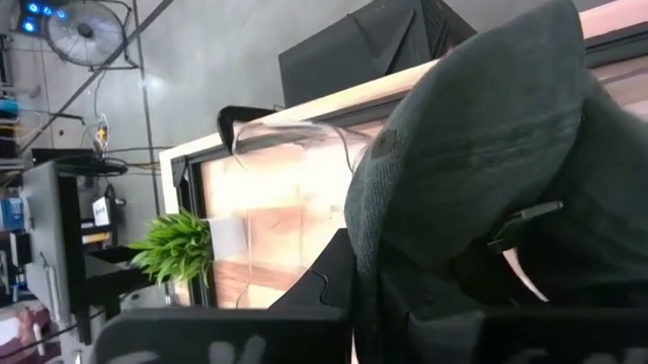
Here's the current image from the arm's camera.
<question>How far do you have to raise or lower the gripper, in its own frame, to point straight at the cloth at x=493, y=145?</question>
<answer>Up 2.9cm.</answer>
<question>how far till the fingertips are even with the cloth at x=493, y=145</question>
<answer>1.4cm.</answer>
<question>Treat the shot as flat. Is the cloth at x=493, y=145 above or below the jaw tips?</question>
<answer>Above.</answer>
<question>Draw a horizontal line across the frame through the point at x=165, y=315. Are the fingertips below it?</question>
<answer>No.</answer>
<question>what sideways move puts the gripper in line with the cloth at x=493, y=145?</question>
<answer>Right 4.7cm.</answer>
